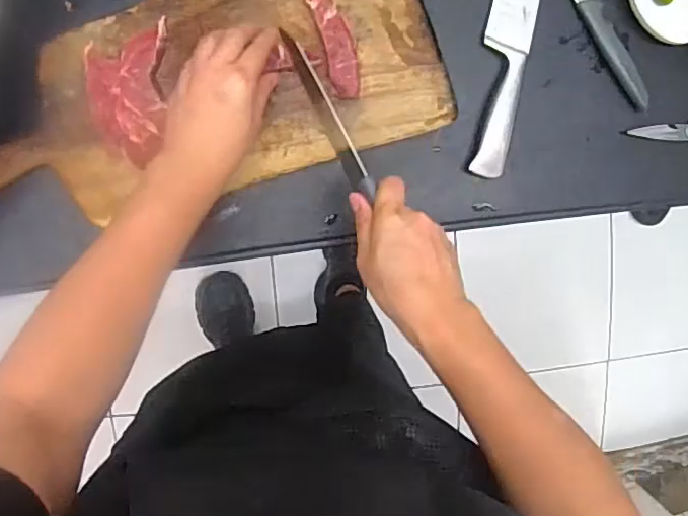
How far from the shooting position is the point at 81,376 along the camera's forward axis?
32.4cm

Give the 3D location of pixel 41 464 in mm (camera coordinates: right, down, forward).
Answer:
(-161, 110, 292)

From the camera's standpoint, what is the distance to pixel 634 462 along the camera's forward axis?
1.454 m

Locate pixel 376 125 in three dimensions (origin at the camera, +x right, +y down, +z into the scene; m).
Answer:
(0.030, -0.118, 0.551)

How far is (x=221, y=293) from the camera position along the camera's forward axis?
1302 mm

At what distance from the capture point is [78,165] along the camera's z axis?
52.4 cm

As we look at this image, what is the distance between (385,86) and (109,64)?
0.245m

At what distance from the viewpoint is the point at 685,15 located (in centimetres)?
57.1

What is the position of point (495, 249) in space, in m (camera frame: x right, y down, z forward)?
(0.351, -0.022, 1.420)

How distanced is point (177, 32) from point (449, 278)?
1.039 feet

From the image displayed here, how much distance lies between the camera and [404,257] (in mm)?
444

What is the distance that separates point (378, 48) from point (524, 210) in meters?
0.211

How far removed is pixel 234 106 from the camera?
0.441 meters

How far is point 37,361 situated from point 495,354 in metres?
0.290

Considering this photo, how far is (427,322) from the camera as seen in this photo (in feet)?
1.391

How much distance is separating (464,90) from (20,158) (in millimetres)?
422

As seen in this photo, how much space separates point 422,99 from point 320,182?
0.123 metres

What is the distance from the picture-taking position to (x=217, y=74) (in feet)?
1.453
